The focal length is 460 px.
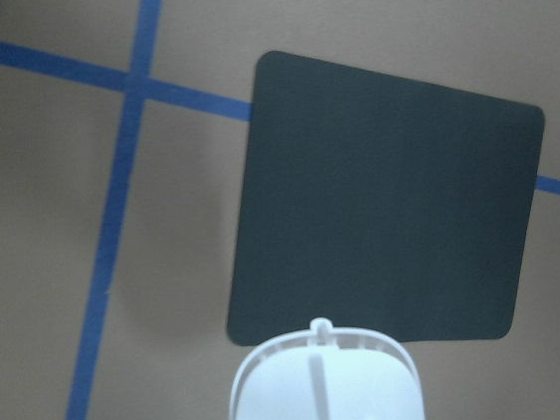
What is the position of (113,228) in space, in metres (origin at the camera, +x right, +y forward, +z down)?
(-0.084, 0.236, 0.009)

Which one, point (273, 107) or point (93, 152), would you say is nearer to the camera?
point (93, 152)

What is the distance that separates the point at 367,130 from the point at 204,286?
13.0 cm

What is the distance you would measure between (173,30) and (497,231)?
0.792 ft

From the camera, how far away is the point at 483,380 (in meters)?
0.324

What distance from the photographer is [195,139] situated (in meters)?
0.244

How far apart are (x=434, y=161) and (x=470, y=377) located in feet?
0.515

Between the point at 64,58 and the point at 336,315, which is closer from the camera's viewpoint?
the point at 64,58

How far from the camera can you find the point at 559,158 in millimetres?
325

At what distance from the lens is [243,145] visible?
252 mm

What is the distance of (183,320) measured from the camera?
0.826 feet

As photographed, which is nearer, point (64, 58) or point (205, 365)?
point (64, 58)

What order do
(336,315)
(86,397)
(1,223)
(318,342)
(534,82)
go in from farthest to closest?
(534,82), (336,315), (86,397), (1,223), (318,342)

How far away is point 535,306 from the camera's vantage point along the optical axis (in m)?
0.332

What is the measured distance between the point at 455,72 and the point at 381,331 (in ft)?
0.561

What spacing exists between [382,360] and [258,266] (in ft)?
0.454

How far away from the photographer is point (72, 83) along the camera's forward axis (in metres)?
0.223

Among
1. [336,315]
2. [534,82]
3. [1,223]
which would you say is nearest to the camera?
[1,223]

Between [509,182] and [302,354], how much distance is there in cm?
24.5

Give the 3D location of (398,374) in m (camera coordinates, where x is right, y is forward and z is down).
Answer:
(0.034, 0.132, 0.048)

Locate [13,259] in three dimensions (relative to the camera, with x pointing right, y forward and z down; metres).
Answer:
(-0.127, 0.223, 0.024)

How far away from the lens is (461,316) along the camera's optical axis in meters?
0.311

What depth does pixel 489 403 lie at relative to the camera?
328 mm
